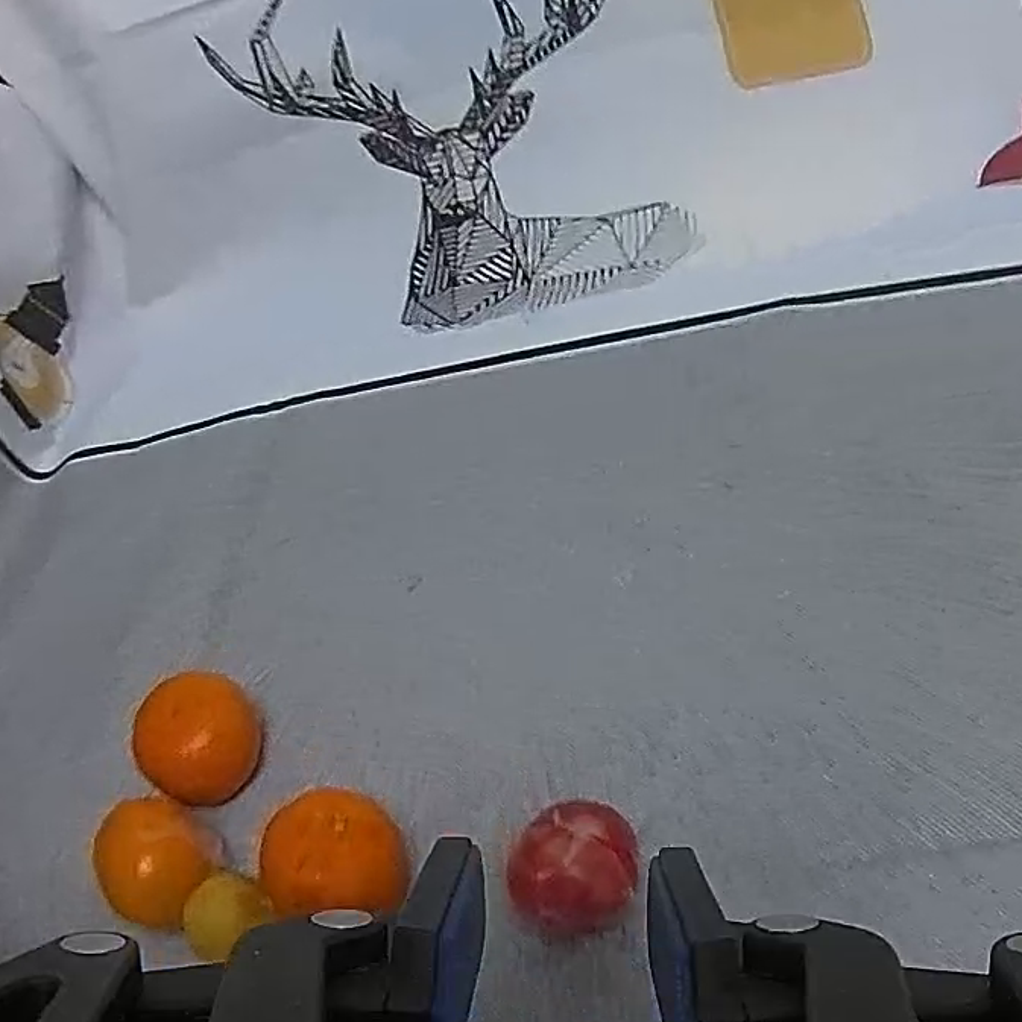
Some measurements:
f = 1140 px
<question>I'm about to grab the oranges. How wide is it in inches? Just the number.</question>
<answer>1.6</answer>
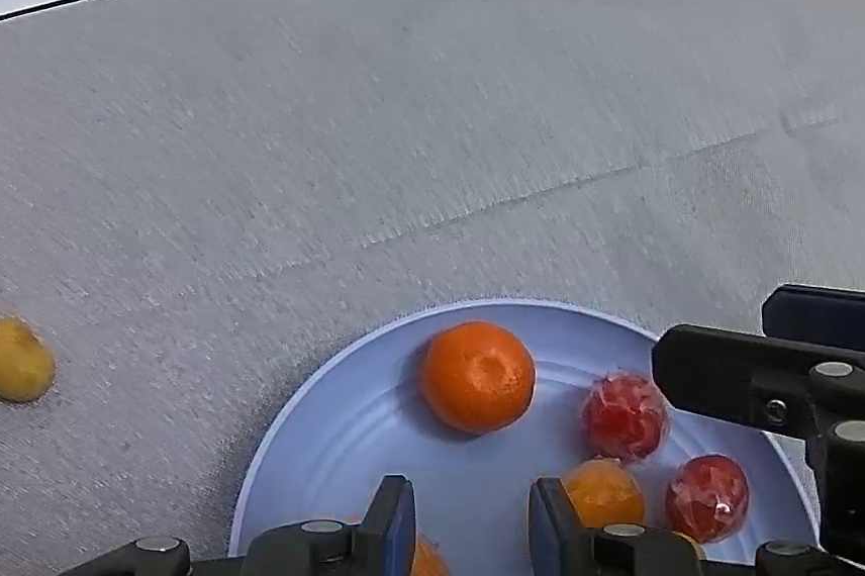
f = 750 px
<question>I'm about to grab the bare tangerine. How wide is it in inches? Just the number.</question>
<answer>1.5</answer>
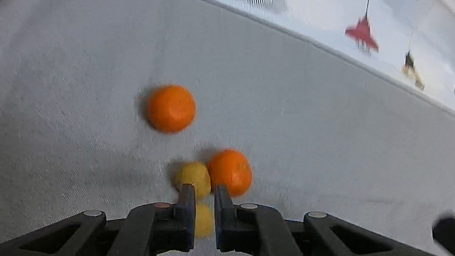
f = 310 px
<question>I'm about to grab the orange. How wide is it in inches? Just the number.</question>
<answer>1.3</answer>
